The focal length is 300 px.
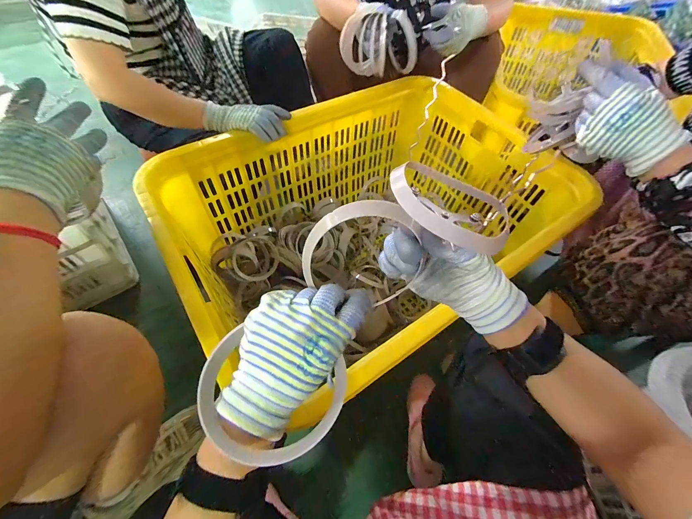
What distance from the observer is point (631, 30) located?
4.040 ft

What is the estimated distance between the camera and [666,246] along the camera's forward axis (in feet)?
1.45

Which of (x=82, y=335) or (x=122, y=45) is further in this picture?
(x=122, y=45)

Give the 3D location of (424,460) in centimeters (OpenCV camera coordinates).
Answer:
(15.6, 40.1, 59.7)

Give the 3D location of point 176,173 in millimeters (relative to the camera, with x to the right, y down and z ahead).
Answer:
(-353, -179, 624)

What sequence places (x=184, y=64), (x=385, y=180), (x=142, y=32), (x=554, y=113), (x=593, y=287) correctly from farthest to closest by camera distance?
(x=385, y=180) > (x=184, y=64) > (x=142, y=32) > (x=554, y=113) > (x=593, y=287)

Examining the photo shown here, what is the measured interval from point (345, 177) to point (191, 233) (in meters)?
0.49

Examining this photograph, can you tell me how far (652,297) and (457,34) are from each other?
0.65 meters

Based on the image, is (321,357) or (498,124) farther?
(498,124)

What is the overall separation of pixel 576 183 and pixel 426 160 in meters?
0.45

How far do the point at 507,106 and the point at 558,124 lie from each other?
14.80 inches

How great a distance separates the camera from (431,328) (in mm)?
437

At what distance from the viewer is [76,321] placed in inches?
12.88

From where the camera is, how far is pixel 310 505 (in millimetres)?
630

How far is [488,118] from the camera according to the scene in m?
0.81

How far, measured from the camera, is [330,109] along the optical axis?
77.2 centimetres

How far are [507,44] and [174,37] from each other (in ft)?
4.87

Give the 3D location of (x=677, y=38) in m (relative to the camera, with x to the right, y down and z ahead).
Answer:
(1.367, -0.912, 1.234)

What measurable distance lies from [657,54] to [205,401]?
1.89 m

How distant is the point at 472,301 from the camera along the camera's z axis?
29.8 cm

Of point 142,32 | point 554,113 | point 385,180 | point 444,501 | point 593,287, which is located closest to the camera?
point 444,501

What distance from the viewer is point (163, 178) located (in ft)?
2.00
